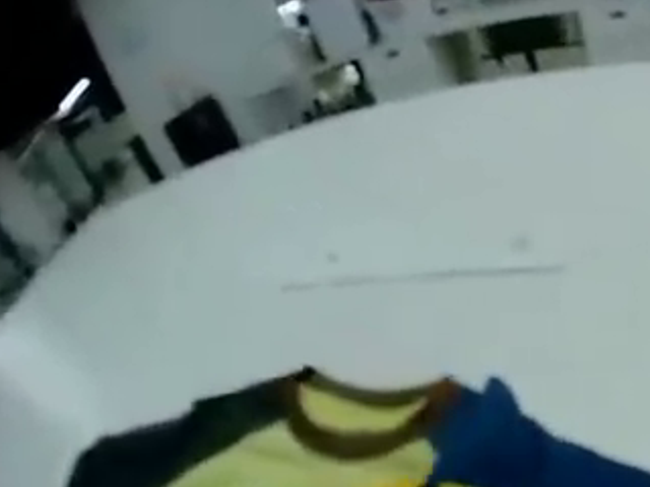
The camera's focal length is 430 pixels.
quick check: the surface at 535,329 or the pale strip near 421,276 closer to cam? That's the surface at 535,329.
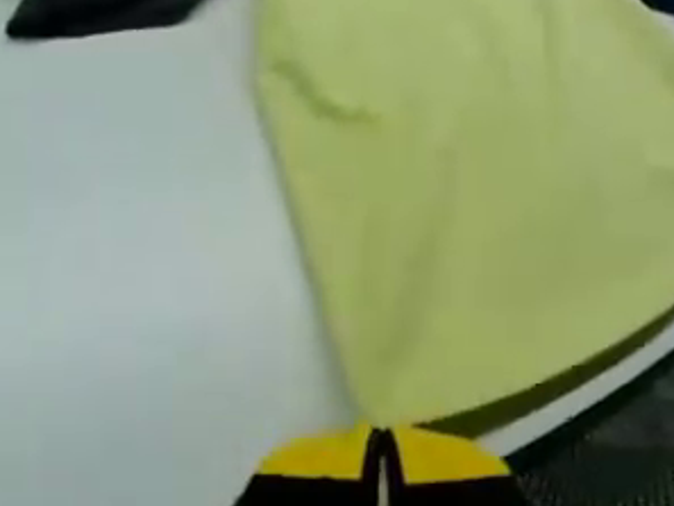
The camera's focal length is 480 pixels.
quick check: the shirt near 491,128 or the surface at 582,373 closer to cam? That's the surface at 582,373.
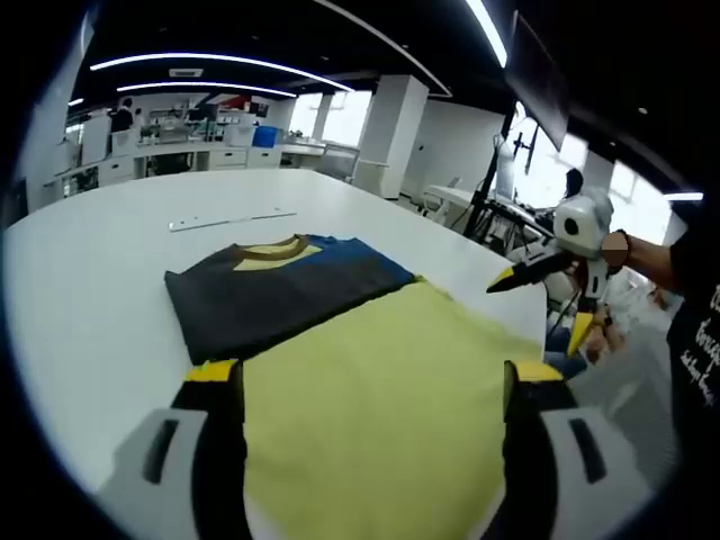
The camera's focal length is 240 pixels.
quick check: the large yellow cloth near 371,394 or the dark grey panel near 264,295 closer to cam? That's the large yellow cloth.
